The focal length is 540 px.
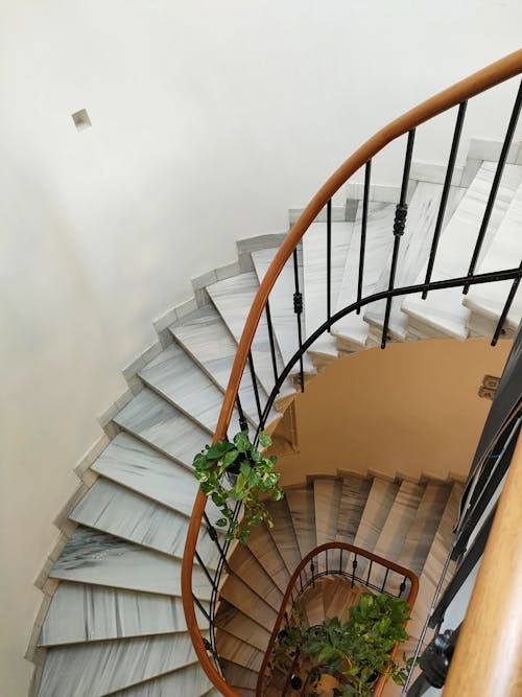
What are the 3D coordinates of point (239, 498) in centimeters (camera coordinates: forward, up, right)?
(254, -71, -10)

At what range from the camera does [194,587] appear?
363 centimetres

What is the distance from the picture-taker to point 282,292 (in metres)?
4.13

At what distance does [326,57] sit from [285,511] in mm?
4565

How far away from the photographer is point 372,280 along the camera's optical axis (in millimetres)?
3410

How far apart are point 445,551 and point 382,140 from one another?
162 inches

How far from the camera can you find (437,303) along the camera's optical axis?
279cm

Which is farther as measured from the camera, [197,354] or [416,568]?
[416,568]

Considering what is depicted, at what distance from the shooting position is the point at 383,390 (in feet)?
17.3

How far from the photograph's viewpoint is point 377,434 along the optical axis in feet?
18.7

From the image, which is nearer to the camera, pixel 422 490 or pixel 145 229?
pixel 145 229

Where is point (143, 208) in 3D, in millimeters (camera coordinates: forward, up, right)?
(3920, 1019, -856)

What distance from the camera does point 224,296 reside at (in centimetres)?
455

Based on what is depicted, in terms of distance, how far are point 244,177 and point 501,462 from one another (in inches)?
129

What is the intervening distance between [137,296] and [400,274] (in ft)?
6.82

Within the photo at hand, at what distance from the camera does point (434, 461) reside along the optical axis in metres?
5.59

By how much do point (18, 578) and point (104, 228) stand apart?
2417 millimetres

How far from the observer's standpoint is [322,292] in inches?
148

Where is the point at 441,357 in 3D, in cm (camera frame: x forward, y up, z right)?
(474, -8, 159)

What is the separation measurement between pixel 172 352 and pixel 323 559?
282 cm

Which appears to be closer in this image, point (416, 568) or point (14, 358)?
point (14, 358)

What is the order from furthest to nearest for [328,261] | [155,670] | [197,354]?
[197,354], [155,670], [328,261]

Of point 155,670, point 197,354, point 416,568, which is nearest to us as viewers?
point 155,670
